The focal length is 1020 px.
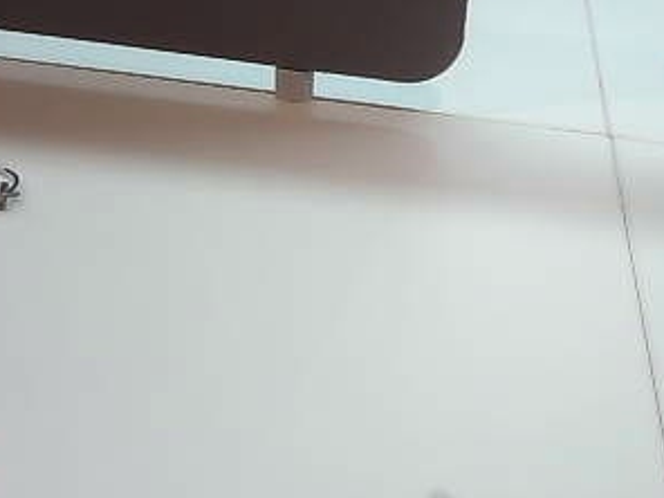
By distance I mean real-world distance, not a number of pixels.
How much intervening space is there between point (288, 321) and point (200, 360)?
4.2 cm

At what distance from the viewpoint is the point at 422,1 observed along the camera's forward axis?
58.1 centimetres

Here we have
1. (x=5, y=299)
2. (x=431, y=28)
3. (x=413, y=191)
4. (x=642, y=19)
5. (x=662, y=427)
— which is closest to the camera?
(x=662, y=427)

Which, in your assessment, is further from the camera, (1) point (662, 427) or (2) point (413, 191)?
(2) point (413, 191)

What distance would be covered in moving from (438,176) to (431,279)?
111mm

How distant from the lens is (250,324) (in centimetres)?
42.9

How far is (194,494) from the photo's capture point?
0.346m

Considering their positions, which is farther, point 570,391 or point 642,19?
point 642,19

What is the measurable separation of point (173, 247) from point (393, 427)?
6.09 inches

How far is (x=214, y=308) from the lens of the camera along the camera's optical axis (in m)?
0.439

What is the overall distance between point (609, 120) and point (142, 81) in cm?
29.7

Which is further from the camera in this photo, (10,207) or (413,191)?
(413,191)

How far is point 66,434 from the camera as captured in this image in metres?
0.370

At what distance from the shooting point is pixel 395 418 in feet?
1.245

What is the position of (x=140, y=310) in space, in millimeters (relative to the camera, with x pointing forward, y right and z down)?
(435, -77, 25)

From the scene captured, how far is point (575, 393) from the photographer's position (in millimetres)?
395

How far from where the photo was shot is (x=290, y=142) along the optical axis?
0.589m

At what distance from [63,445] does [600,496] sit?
0.182 meters

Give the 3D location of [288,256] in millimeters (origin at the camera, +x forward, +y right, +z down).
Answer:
(478, -20, 3)

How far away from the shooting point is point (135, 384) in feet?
1.291

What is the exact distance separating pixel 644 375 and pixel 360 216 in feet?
0.562

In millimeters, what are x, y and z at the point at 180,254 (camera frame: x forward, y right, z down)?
(476, -67, 2)

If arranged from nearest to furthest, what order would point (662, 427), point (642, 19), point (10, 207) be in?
point (662, 427)
point (10, 207)
point (642, 19)
